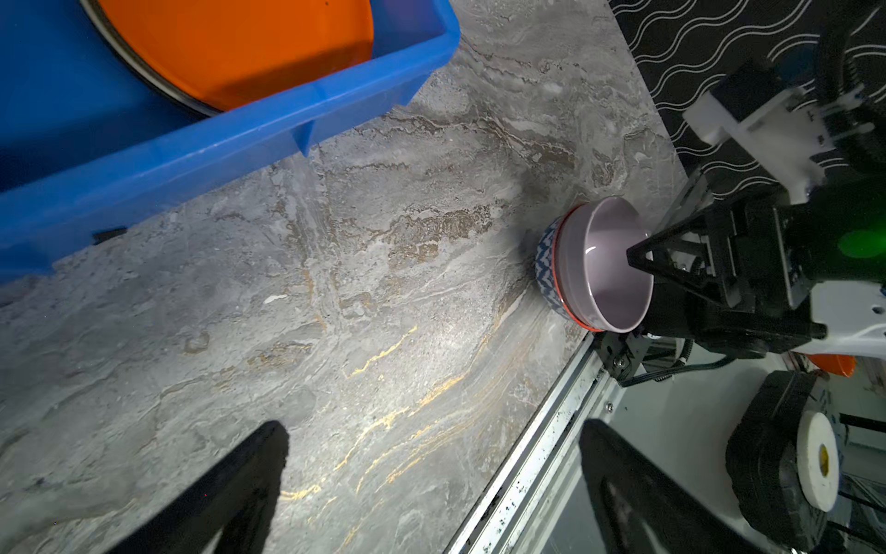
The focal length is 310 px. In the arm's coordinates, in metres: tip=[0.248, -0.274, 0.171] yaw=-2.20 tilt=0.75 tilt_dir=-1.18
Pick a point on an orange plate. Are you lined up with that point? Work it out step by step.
Orange plate: pixel (232, 51)
Where the gripper would land if lowered vertically: (340, 364)
Error right in the picture ≈ -0.082 m
Error up in the picture ≈ 0.190 m
Picture right, in the arm's axes = (cos(yaw), sin(yaw)) = (cos(-2.20), sin(-2.20)) = (-0.589, -0.808)
Picture up, in the arm's axes = (-sin(yaw), cos(yaw)) = (0.808, -0.589)
Move = error right · picture right + error up · picture up = -0.082 · (-0.589, -0.808) + 0.190 · (0.808, -0.589) = (0.202, -0.046) m
New position = tip + move = (0.248, -0.274) + (0.202, -0.046) = (0.450, -0.320) m
Length of the move = √(0.202² + (-0.046)²) = 0.207 m
Lined up (within 0.02 m)? 0.207 ≥ 0.02, so no
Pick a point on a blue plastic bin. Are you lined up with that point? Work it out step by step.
Blue plastic bin: pixel (87, 105)
Where the gripper would land if lowered vertically: (340, 364)
Error right in the picture ≈ -0.155 m
Error up in the picture ≈ 0.152 m
Picture right, in the arm's axes = (cos(yaw), sin(yaw)) = (cos(-2.20), sin(-2.20)) = (-0.589, -0.808)
Picture up, in the arm's axes = (-sin(yaw), cos(yaw)) = (0.808, -0.589)
Move = error right · picture right + error up · picture up = -0.155 · (-0.589, -0.808) + 0.152 · (0.808, -0.589) = (0.214, 0.036) m
New position = tip + move = (0.248, -0.274) + (0.214, 0.036) = (0.462, -0.238) m
Length of the move = √(0.214² + 0.036²) = 0.217 m
Lined up (within 0.02 m)? 0.217 ≥ 0.02, so no
